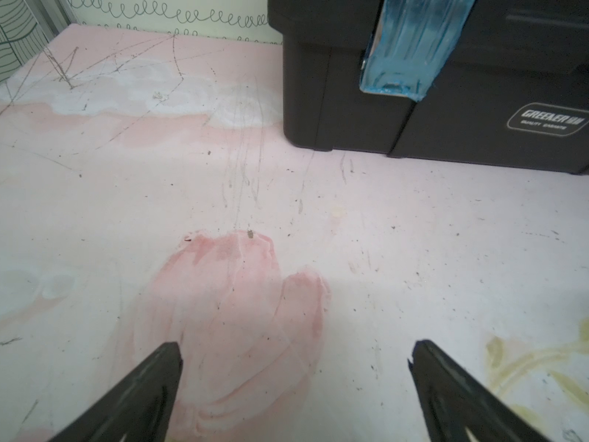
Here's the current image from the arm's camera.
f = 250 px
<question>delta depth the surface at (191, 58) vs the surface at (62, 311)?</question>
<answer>15.3 cm</answer>
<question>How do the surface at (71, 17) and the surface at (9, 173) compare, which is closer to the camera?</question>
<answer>the surface at (9, 173)</answer>
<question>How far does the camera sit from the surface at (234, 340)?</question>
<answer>14.1 cm</answer>
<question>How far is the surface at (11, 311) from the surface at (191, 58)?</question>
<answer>28.1 cm</answer>
